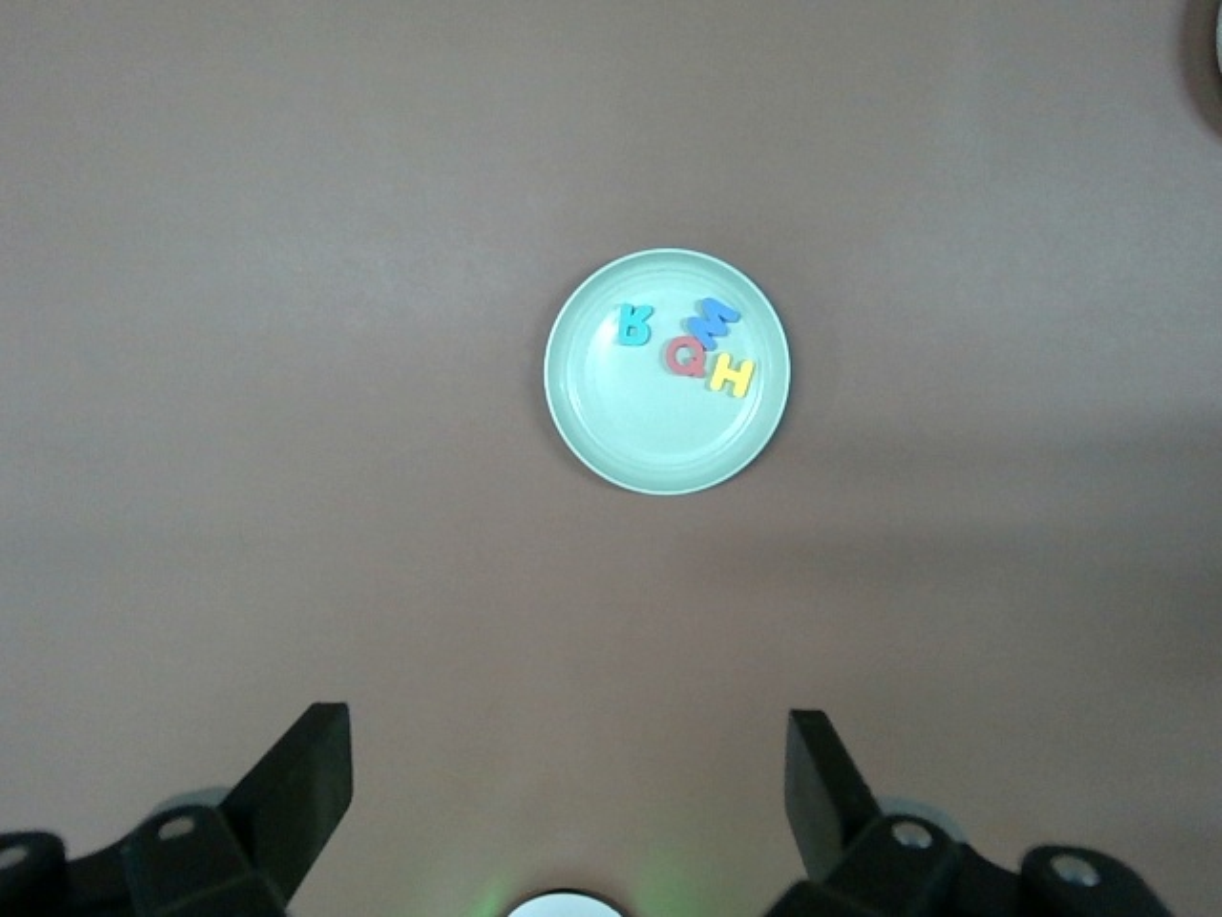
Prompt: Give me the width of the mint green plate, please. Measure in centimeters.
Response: Approximately 20.1 cm

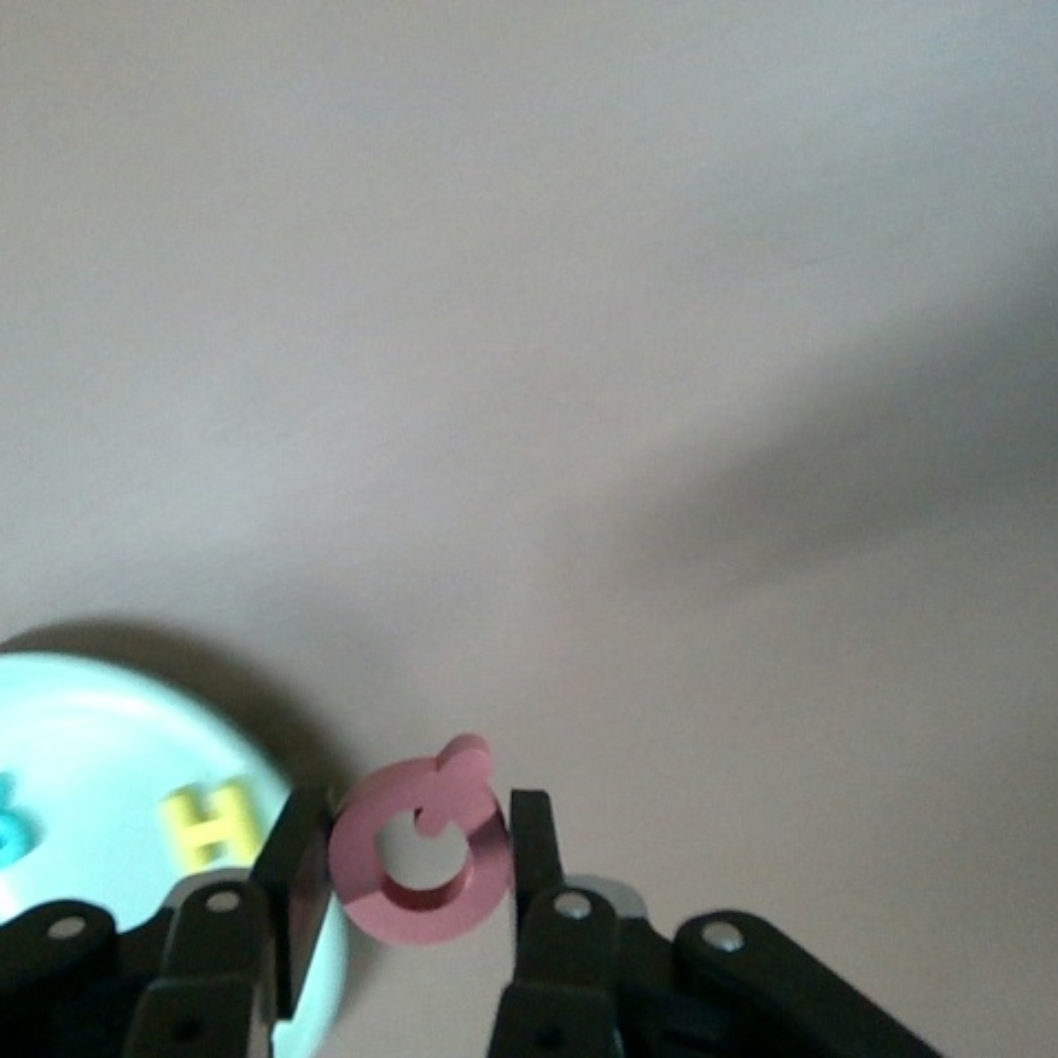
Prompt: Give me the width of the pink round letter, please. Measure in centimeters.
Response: Approximately 3.2 cm

